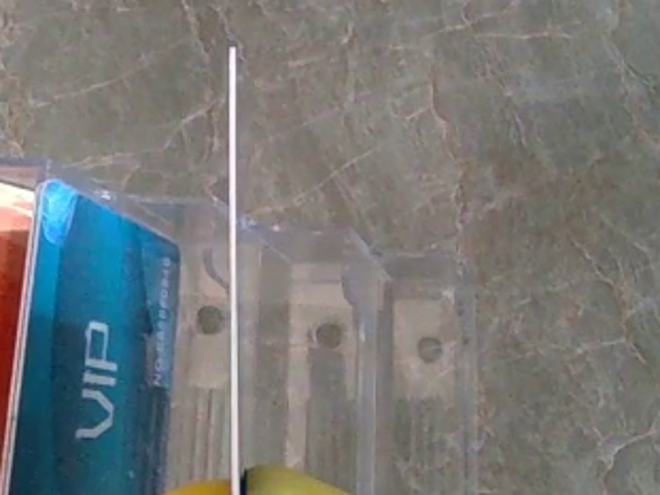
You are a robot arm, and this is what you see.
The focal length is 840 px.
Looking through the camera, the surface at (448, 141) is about 23.4 centimetres away.
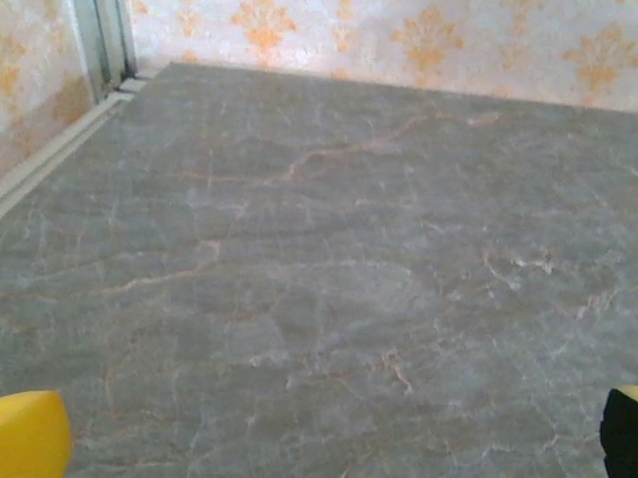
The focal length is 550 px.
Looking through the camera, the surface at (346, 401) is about 21.8 centimetres away.
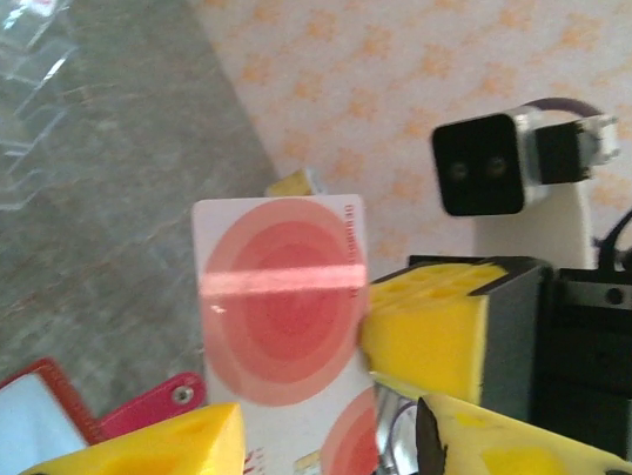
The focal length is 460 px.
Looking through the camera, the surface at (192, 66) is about 59.7 centimetres away.
